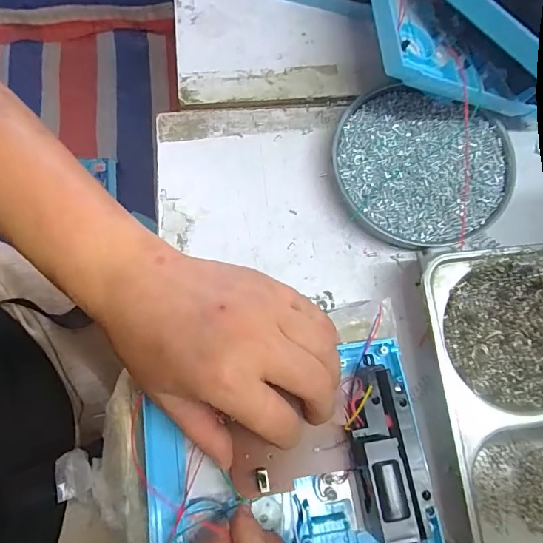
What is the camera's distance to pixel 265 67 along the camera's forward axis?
35.6 centimetres

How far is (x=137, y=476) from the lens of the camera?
255mm

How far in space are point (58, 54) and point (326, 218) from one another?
1.17 metres

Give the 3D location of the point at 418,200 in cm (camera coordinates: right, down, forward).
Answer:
(11.5, -5.6, 33.2)

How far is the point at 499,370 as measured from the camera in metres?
0.28

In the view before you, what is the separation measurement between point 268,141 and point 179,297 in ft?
0.61

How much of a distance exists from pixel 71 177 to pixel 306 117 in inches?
7.90

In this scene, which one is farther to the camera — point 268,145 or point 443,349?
point 268,145

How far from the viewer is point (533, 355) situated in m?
0.28

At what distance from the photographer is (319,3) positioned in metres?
0.37

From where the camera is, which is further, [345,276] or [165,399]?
[345,276]

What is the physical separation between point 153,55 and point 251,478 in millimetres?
1170

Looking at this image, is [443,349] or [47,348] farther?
[47,348]

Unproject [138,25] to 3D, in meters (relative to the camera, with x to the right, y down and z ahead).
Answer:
(-0.355, -0.657, 1.134)

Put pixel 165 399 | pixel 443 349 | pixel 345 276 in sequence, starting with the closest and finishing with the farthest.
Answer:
1. pixel 165 399
2. pixel 443 349
3. pixel 345 276

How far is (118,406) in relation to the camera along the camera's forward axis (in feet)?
0.87

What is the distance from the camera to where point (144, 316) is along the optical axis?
212 mm

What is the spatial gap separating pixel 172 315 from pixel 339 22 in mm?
304

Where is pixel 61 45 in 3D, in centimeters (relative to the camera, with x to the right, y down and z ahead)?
(-56.4, -60.6, 113.7)

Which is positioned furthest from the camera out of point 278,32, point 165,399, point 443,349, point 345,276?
point 278,32

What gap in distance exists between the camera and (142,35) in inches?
44.08

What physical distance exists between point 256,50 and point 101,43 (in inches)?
38.52

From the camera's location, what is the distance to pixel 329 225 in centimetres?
33.5
